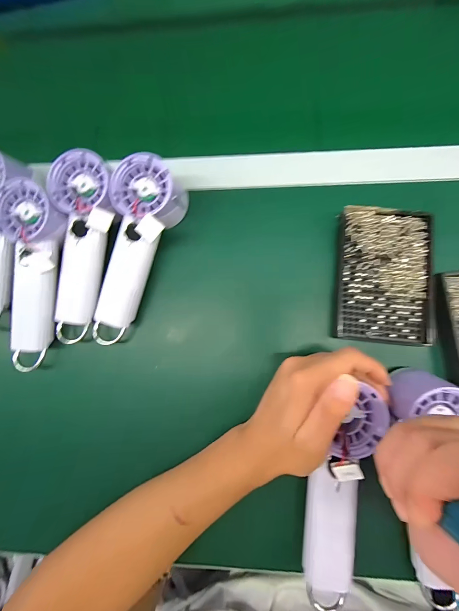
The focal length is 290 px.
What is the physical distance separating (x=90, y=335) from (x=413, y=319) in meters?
0.338

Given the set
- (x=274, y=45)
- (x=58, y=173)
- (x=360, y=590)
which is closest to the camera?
(x=58, y=173)

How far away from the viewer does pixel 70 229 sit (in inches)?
11.85

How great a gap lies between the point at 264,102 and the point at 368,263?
1.096 feet

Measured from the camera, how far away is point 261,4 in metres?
0.391

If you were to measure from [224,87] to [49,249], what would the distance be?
349mm

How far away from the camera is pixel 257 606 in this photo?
353 millimetres

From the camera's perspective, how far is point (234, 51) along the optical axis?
1.336 feet

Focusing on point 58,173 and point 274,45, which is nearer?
point 58,173

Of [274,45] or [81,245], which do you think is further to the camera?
[274,45]

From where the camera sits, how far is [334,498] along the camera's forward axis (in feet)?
0.868

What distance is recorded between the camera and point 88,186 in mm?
294

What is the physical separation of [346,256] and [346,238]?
2.0 centimetres

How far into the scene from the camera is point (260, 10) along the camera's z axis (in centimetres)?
39.4

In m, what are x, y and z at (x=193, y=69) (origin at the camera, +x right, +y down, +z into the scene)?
(-0.052, -0.339, 0.394)

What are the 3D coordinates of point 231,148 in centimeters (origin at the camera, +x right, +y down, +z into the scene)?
(0.2, -25.8, 45.8)

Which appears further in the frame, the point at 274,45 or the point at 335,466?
the point at 274,45

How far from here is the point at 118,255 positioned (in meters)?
0.304

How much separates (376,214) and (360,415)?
0.656 feet

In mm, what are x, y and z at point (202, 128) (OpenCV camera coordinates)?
(-42, -272, 425)

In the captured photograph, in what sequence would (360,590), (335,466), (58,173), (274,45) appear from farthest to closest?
(274,45) > (360,590) > (58,173) > (335,466)

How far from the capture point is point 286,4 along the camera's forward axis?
0.394 meters

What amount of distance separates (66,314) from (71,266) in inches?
2.08
